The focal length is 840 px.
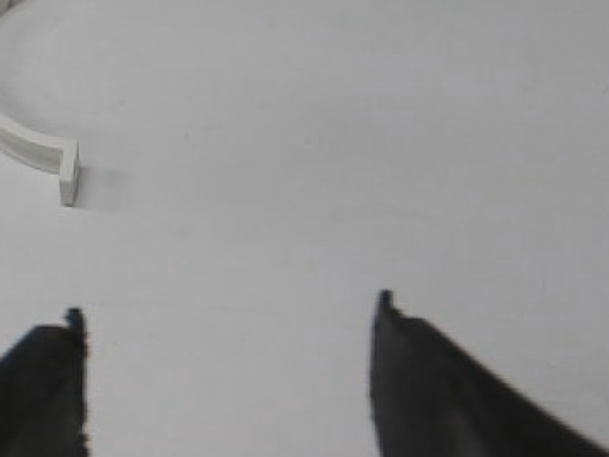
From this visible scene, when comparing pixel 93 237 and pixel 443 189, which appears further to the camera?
pixel 443 189

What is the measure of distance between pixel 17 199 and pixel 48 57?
3.14 inches

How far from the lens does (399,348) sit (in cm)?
11.1

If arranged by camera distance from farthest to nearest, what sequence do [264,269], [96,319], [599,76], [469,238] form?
[599,76]
[469,238]
[264,269]
[96,319]

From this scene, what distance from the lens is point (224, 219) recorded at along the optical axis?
0.364 meters

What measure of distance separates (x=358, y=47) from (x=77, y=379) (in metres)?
0.339

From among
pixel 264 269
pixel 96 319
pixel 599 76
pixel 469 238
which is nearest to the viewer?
pixel 96 319

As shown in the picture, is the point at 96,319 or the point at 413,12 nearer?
the point at 96,319

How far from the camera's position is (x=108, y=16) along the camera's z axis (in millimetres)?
408

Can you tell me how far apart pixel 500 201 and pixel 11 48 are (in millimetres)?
240

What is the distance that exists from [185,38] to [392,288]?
0.526 feet

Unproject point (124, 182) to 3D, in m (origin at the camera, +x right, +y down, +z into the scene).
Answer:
(-0.080, -0.020, 0.364)

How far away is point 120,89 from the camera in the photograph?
388 mm

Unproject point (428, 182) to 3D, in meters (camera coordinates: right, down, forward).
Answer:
(0.057, -0.021, 0.392)

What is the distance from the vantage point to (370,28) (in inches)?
17.03

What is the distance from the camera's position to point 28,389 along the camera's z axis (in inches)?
3.82

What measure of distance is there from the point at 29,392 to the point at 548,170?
345 millimetres

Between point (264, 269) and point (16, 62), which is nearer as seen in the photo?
point (264, 269)

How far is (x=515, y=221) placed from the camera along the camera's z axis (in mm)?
389

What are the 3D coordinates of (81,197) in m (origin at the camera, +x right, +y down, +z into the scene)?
(-0.097, -0.013, 0.357)

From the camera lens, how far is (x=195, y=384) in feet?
1.073

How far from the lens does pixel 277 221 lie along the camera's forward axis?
36.9 cm

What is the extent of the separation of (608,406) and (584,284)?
0.053 metres
